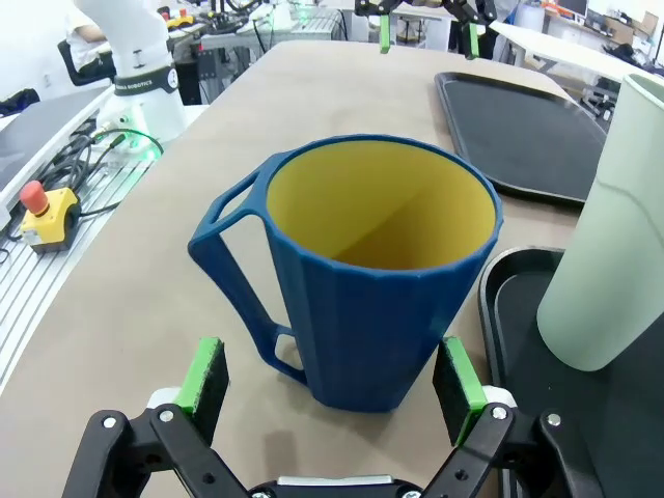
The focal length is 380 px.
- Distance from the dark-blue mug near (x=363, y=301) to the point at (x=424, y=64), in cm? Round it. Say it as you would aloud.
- sixty-four centimetres
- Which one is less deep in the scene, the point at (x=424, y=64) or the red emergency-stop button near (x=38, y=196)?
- the red emergency-stop button near (x=38, y=196)
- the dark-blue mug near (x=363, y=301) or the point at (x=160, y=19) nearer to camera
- the dark-blue mug near (x=363, y=301)
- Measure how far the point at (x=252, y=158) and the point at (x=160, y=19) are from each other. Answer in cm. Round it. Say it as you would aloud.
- forty-three centimetres
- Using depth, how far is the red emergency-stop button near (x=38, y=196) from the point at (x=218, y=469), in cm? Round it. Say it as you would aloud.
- fifty-two centimetres
